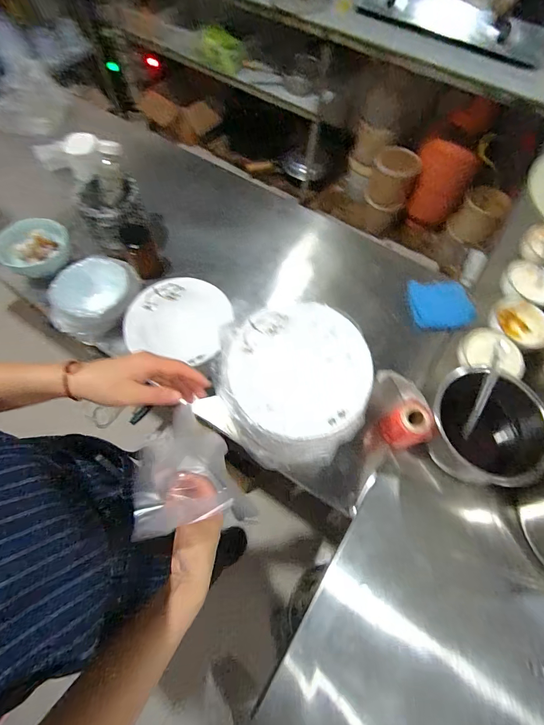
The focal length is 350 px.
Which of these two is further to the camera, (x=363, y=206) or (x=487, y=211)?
(x=363, y=206)

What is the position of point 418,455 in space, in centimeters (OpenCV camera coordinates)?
(28.5, 18.2, 67.5)

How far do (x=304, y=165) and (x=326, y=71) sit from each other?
0.520m

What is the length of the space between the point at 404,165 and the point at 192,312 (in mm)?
1651

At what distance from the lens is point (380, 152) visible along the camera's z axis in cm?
179.6

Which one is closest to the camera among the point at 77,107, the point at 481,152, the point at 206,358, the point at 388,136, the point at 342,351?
the point at 342,351

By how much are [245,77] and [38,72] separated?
1.035m

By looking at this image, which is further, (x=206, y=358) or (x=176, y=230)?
(x=176, y=230)

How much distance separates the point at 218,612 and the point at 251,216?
1.197 metres

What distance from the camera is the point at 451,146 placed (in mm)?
1598

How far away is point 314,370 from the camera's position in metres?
0.488

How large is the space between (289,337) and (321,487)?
291 millimetres

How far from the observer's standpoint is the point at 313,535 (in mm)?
1237

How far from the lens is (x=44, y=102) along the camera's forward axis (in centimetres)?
102.5

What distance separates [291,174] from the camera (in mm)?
2095

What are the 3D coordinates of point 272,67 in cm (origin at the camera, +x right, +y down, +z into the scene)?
(0.3, -138.3, 161.8)

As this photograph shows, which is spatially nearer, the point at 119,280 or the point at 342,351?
the point at 342,351

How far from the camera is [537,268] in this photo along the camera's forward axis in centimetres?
80.2

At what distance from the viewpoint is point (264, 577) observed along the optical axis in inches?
45.77

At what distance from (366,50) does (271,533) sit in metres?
1.928

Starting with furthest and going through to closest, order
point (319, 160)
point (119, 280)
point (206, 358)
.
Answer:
point (319, 160) → point (119, 280) → point (206, 358)

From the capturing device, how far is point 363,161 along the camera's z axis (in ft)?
6.156

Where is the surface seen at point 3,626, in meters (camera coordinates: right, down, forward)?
(-0.318, 0.313, 0.410)
